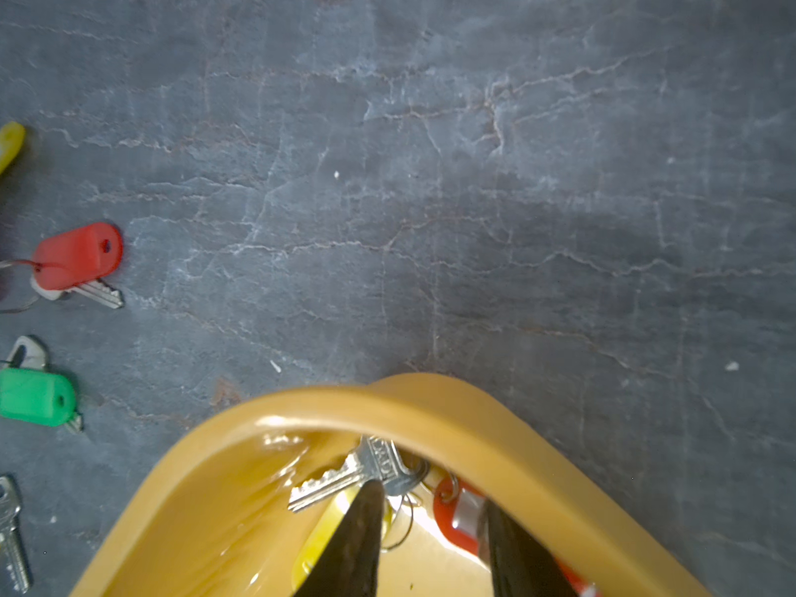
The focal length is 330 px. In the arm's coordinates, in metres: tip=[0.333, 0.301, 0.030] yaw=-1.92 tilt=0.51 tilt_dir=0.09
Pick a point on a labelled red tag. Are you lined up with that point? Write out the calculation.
Labelled red tag: at (78, 255)
Spot straight below the gripper: (446, 464)
Error right in the picture ≈ -0.166 m
Error up in the picture ≈ 0.067 m
Picture right, in the arm's axes = (cos(yaw), sin(yaw)) = (cos(-1.92), sin(-1.92)) = (-0.342, -0.940)
Picture up, in the arm's axes = (-sin(yaw), cos(yaw)) = (0.940, -0.342)
Move = error right * picture right + error up * picture up = -0.166 * (-0.342, -0.940) + 0.067 * (0.940, -0.342) = (0.120, 0.133) m
Goal = tip + move = (0.333, 0.301) + (0.120, 0.133) = (0.453, 0.434) m
Distance to move = sqrt(0.120^2 + 0.133^2) = 0.179 m
Lined up (within 0.02 m)? 0.179 >= 0.02, so no
